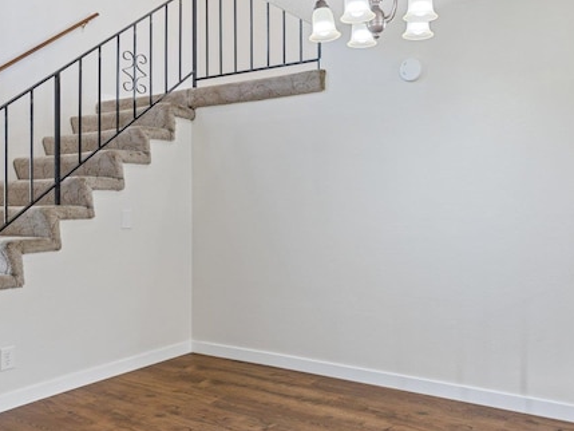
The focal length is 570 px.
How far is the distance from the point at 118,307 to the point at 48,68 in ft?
6.92

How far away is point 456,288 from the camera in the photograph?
328cm

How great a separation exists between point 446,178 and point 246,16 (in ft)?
12.3

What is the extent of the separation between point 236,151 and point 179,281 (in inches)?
42.5

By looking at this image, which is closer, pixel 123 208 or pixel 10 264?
pixel 10 264

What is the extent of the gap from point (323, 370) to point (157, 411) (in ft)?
3.74

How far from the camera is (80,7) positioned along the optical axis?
4.88 meters

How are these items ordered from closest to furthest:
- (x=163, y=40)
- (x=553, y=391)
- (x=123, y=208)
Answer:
(x=553, y=391) → (x=123, y=208) → (x=163, y=40)

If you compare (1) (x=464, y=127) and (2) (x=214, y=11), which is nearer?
(1) (x=464, y=127)

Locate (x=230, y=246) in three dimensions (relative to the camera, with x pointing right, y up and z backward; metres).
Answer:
(-0.41, -0.23, -4.24)

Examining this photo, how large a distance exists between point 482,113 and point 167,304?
2.59 meters

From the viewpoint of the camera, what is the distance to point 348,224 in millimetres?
3684

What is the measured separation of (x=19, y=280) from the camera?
3254 mm

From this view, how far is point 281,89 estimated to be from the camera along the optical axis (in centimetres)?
392

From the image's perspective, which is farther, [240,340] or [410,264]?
[240,340]

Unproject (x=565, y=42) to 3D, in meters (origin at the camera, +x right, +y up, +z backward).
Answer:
(1.48, 0.92, -2.94)

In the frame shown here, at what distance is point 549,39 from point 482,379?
193 cm

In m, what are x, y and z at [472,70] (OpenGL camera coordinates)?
(1.07, 0.83, -3.20)

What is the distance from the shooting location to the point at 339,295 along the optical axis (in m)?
3.73

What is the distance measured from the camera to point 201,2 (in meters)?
6.13

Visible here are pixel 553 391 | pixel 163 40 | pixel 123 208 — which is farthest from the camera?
pixel 163 40

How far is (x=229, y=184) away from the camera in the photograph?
4235 mm

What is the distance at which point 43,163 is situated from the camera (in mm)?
4219
